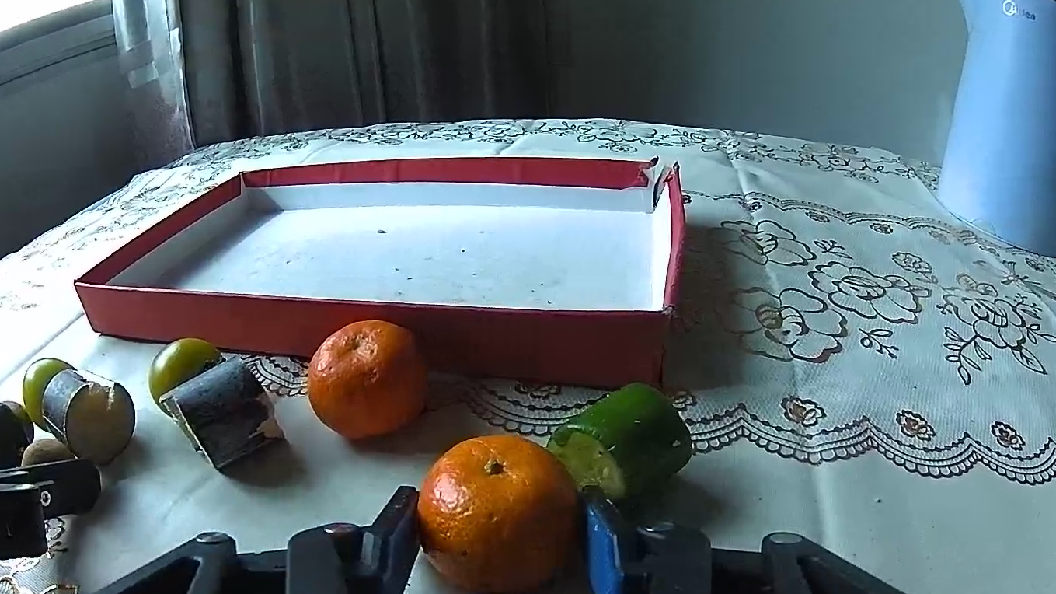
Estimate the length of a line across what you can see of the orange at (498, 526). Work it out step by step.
True span ≈ 3.9 cm
Opposite edges: (498, 435), (498, 592)
Apparent span = 592 - 435 = 157 px
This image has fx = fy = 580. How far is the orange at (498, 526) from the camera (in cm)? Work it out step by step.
Distance = focal length · true span / apparent span = 580 · 3.9 / 157 = 14.4 cm
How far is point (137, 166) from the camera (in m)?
0.76
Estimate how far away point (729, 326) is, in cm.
24.4
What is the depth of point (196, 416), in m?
0.17
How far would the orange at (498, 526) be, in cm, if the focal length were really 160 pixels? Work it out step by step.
Distance = focal length · true span / apparent span = 160 · 3.9 / 157 = 4.0 cm
